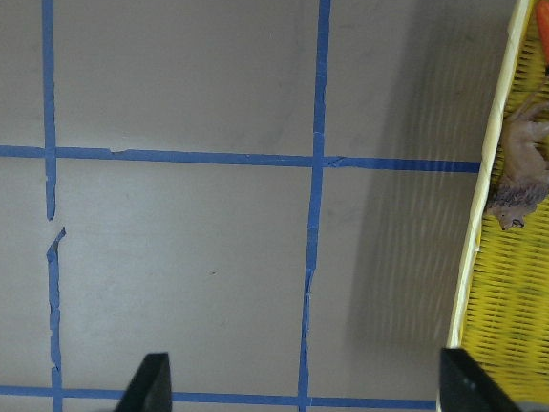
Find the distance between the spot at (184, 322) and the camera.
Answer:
0.430 metres.
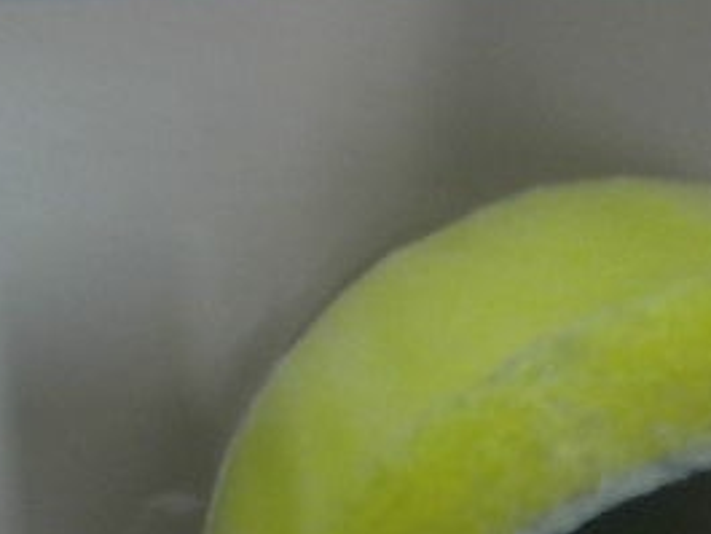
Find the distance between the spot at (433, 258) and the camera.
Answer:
0.148 metres.
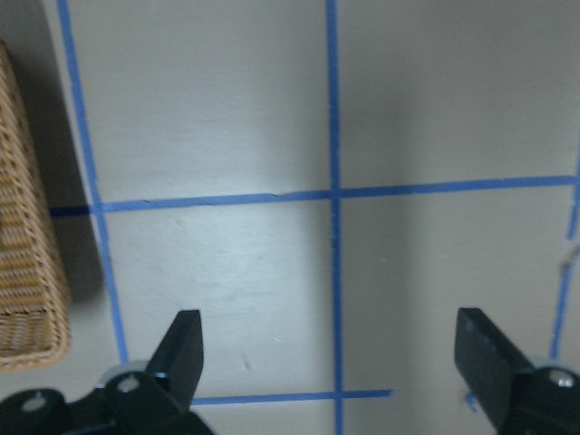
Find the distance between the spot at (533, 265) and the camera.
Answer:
0.441 metres.
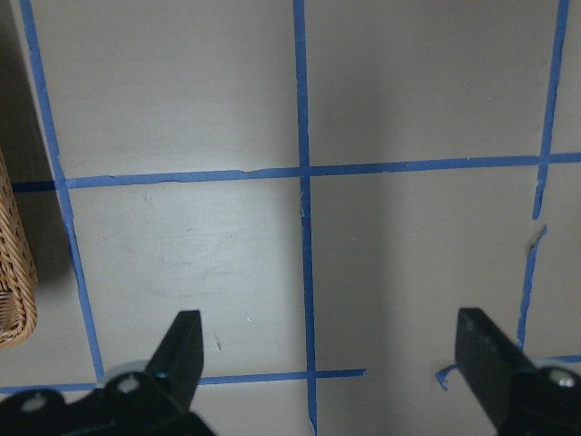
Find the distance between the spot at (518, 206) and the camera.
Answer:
0.438 metres.
